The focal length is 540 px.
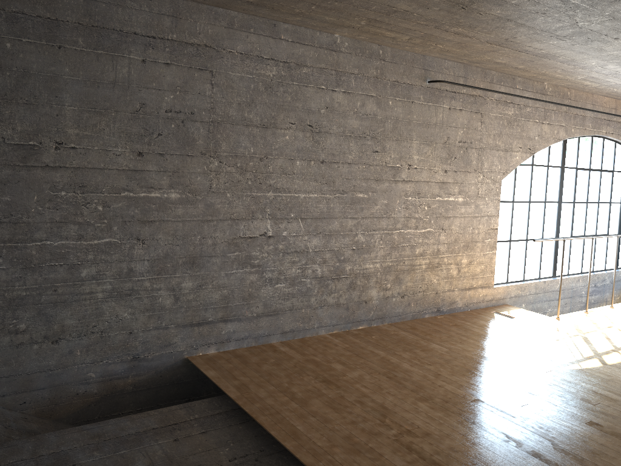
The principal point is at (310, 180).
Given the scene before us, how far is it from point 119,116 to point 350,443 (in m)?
2.41

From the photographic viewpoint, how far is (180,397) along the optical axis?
3854 millimetres

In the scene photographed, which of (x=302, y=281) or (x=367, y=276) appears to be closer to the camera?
(x=302, y=281)

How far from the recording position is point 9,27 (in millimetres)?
3103

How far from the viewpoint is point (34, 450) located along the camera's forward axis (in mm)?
2708

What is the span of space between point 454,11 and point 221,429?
297 cm

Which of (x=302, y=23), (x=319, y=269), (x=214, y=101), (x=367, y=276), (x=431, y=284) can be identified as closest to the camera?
(x=214, y=101)

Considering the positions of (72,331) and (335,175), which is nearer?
(72,331)

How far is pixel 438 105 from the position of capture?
16.9ft

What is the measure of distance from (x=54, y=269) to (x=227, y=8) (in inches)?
82.7

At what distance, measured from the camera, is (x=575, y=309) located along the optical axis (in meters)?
6.81

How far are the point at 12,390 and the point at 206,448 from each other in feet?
4.36

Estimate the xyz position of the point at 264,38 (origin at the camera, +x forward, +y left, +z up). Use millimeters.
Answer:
(4044, 346, 1076)

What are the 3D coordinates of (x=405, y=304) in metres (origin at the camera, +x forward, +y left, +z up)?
(5.08, -0.90, -1.18)

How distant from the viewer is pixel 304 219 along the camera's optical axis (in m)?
4.36

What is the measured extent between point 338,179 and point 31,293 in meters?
2.42

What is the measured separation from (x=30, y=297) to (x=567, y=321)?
489cm

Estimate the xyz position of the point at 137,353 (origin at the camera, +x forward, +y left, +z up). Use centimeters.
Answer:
(366, 118, -118)

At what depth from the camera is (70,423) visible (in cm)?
344

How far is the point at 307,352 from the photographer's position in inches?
162

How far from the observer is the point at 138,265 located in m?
3.62

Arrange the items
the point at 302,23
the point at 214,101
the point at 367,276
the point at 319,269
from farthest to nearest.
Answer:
the point at 367,276
the point at 319,269
the point at 302,23
the point at 214,101

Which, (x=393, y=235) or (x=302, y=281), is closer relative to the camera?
(x=302, y=281)
